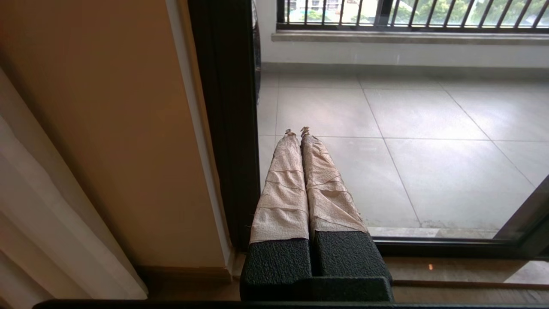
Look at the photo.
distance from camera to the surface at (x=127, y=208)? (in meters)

0.739 m

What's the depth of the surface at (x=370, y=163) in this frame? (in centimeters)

143.3 cm

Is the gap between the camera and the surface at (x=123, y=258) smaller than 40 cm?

No

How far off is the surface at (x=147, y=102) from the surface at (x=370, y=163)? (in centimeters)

118.0 cm

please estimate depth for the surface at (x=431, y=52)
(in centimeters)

207.5 cm

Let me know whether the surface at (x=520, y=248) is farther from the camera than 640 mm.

Yes

